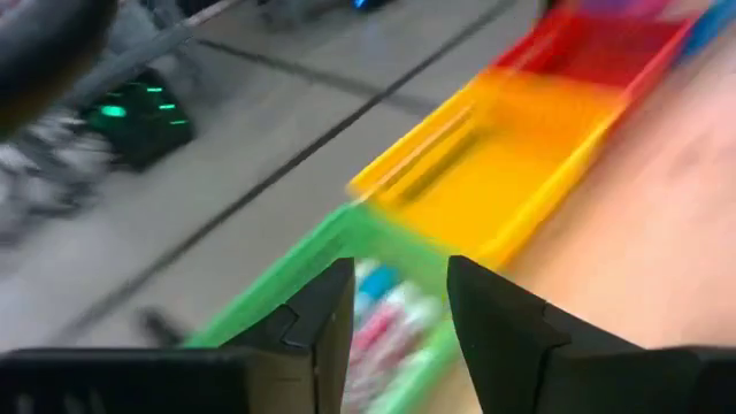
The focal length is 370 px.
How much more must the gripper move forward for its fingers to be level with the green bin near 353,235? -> 0.135 m forward.
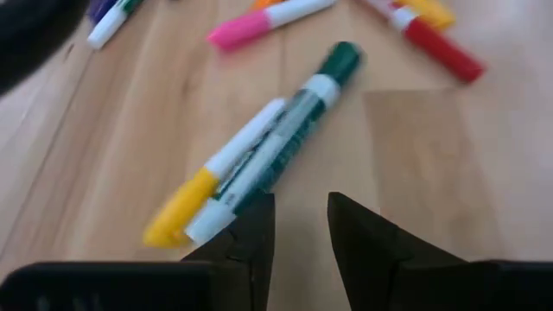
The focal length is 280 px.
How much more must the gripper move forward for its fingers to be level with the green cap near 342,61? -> 0.050 m forward.
